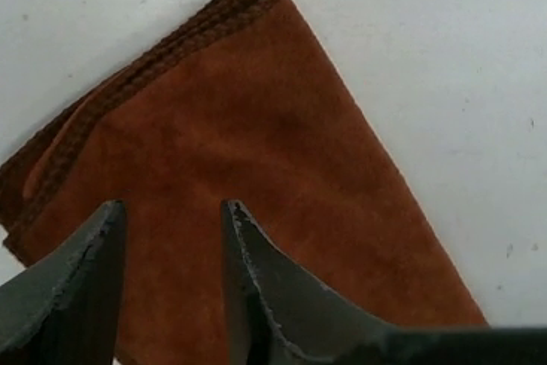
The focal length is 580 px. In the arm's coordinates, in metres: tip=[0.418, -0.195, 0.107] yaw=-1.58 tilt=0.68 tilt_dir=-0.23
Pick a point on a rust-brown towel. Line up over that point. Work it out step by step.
Rust-brown towel: at (237, 109)
Spot straight below the gripper: (144, 134)
Gap right in the image: about 0.038 m
Gap up in the image: about 0.009 m
Image right, in the arm's axes = (cos(yaw), sin(yaw)) = (cos(-1.58), sin(-1.58)) = (-0.009, -1.000)
Image up, in the arm's axes = (-sin(yaw), cos(yaw)) = (1.000, -0.009)
Move = gap right * image right + gap up * image up = 0.038 * (-0.009, -1.000) + 0.009 * (1.000, -0.009) = (0.009, -0.038) m
Goal = tip + move = (0.418, -0.195) + (0.009, -0.038) = (0.427, -0.233) m
Distance to move = sqrt(0.009^2 + (-0.038)^2) = 0.039 m
Lined up before the move (within 0.02 m)? 0.039 >= 0.02, so no
